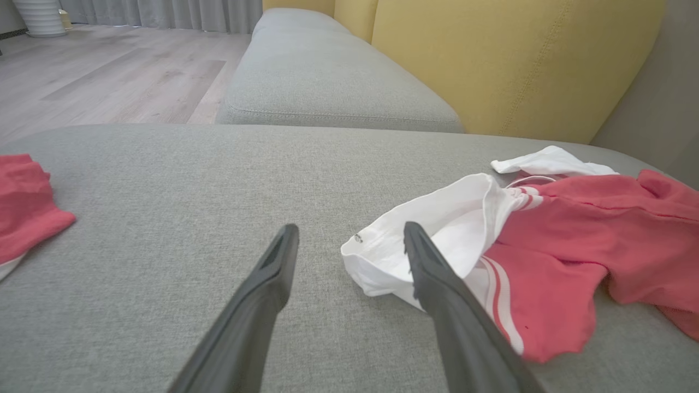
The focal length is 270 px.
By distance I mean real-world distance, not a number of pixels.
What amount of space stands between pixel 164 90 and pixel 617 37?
1.788 meters

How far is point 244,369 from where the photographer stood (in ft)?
0.196

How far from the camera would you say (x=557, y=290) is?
0.165m

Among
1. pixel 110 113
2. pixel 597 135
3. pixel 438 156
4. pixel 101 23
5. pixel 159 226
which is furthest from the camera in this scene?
pixel 101 23

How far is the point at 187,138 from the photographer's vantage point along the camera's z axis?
31.4 centimetres

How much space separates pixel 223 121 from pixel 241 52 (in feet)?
7.370

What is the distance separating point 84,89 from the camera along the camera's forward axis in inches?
51.19

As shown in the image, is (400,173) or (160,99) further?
(160,99)

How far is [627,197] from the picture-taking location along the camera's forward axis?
200 millimetres

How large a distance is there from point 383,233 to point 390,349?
0.235ft

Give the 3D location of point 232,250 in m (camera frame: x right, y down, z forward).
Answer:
(-0.082, 0.029, 0.187)

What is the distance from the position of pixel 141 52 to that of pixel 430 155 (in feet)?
8.459

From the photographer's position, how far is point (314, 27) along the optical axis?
138.9cm

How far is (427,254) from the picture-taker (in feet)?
0.286

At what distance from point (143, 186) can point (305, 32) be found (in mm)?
1137

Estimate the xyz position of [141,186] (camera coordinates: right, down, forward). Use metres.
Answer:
(-0.183, -0.020, 0.230)

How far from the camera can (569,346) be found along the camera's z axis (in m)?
0.138

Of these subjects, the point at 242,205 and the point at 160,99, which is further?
the point at 160,99

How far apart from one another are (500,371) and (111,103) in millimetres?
1708

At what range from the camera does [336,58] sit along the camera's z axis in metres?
0.758

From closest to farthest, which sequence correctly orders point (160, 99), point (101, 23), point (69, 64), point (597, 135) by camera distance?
point (597, 135) → point (160, 99) → point (69, 64) → point (101, 23)

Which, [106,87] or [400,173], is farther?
[106,87]

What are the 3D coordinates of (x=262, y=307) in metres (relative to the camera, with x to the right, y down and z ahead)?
(-0.024, 0.027, 0.072)
